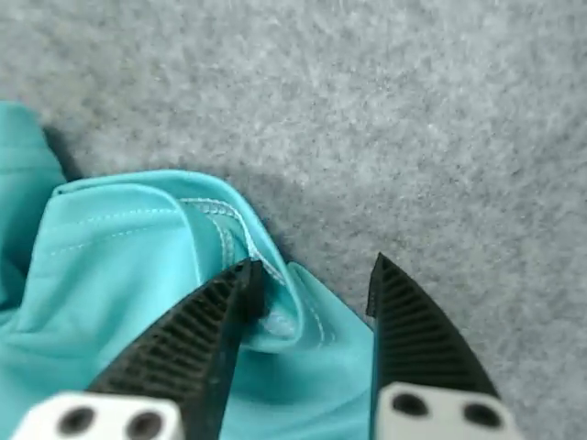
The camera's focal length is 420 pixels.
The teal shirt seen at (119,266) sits 0.13 m from the camera.
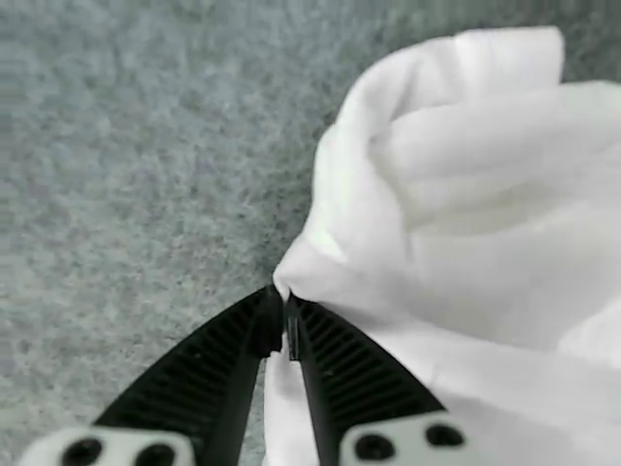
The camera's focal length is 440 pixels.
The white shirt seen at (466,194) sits 0.11 m from the camera.
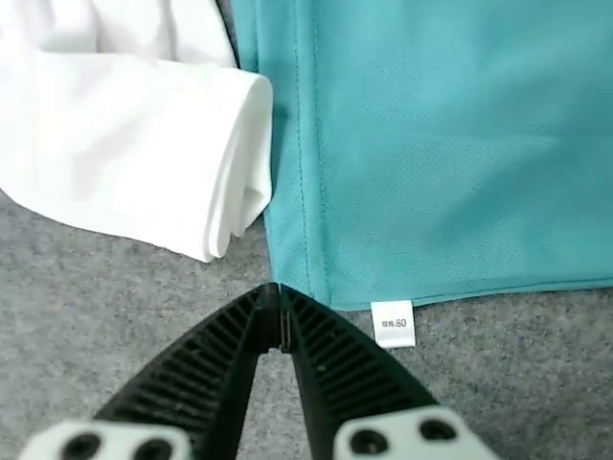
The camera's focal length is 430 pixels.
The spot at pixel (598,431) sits 0.17 m from the camera.
